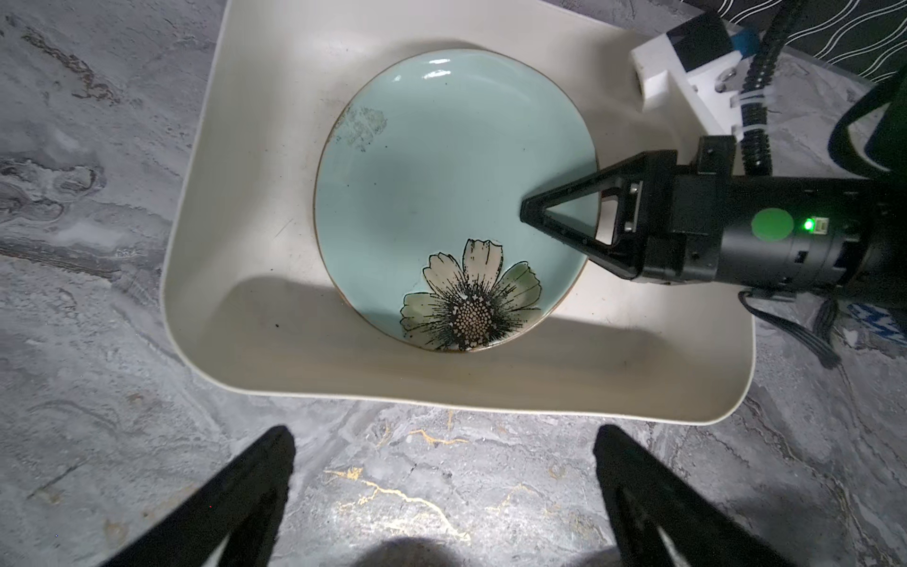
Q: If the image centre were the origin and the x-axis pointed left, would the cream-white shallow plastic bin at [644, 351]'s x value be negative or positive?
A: Negative.
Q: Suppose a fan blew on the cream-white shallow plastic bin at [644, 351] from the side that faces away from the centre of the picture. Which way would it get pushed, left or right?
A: Left.
